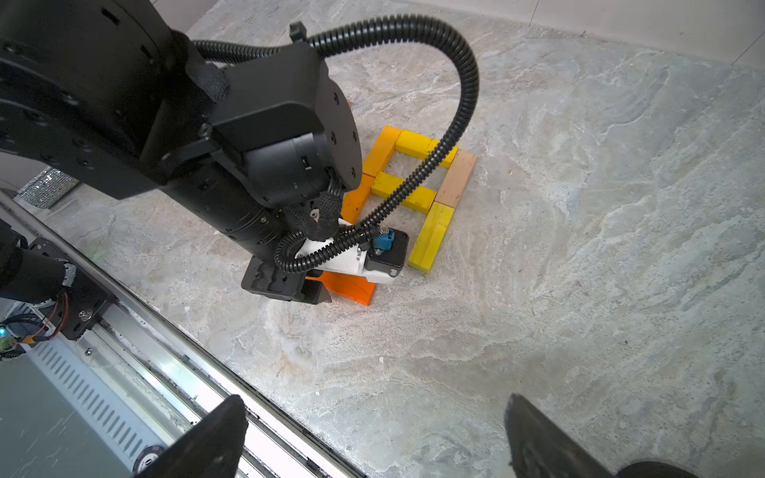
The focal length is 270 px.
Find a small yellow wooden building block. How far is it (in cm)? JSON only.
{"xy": [383, 148], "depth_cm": 40.7}
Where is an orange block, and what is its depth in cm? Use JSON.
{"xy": [354, 287], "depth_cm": 33.9}
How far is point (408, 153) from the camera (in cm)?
41.2
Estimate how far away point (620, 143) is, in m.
0.382
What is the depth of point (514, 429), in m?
0.086
